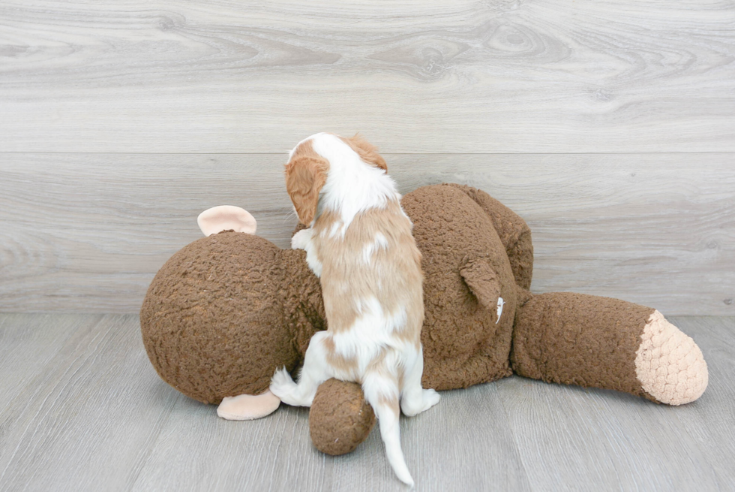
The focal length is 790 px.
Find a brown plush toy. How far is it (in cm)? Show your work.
Position in the image: (460, 333)
Edges: (140, 315), (698, 351)
Apparent size = √((698 − 140)² + (351 − 315)²) = 559 px
Physical size ≈ 64.0 cm
Distance = focal length × physical size / apparent size = 790 × 64.0 / 559 = 90.4 cm
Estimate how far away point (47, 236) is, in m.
1.102
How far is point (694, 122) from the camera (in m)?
1.035
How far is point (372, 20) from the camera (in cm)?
99.1
